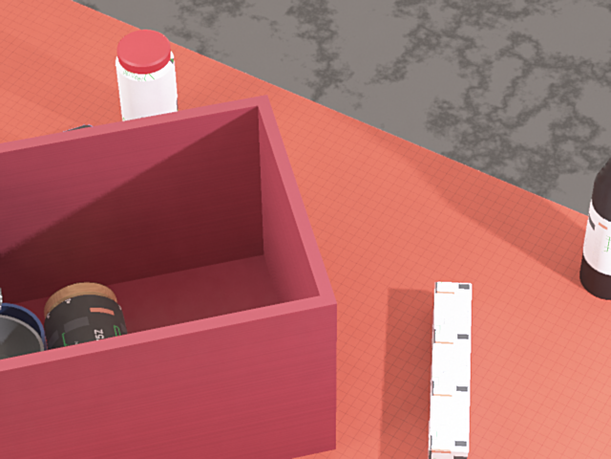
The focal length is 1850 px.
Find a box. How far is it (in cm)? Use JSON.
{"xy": [450, 372], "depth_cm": 175.0}
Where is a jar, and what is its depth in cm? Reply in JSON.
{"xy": [145, 75], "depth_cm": 191.2}
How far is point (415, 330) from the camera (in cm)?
183.5
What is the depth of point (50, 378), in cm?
155.6
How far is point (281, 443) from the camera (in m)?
1.713
